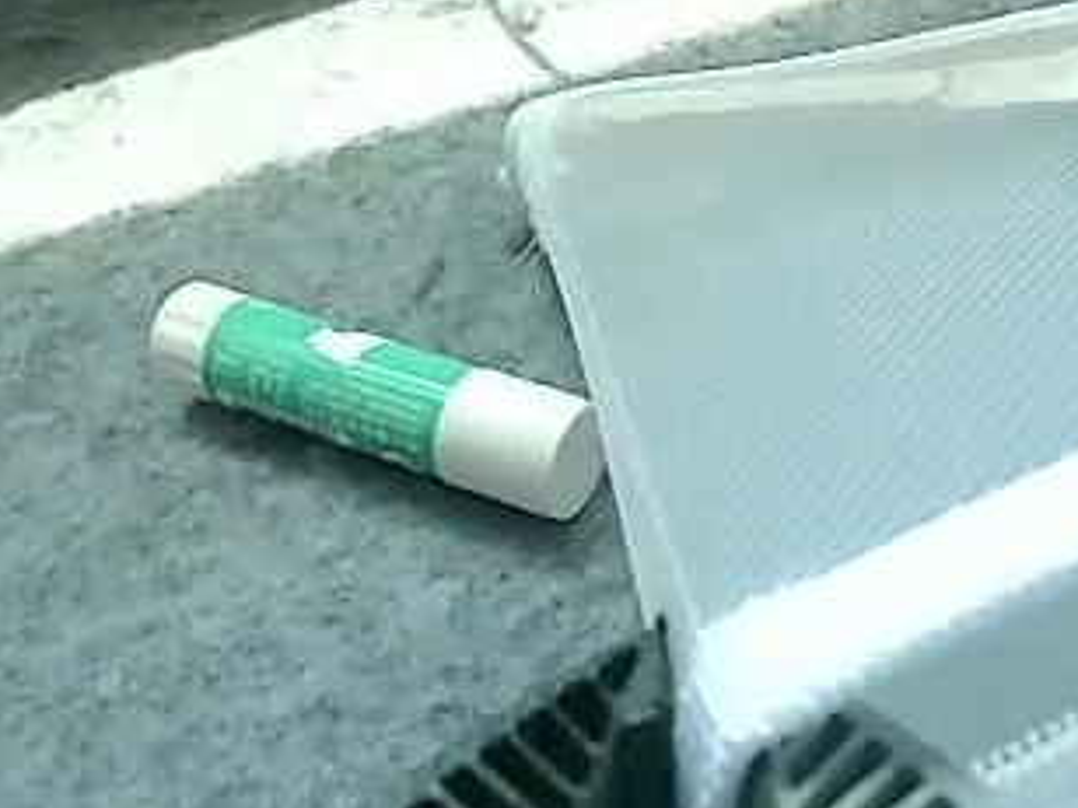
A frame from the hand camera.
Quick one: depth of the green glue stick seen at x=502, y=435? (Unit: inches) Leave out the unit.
9.7
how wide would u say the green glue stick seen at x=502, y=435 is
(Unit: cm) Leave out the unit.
1.8
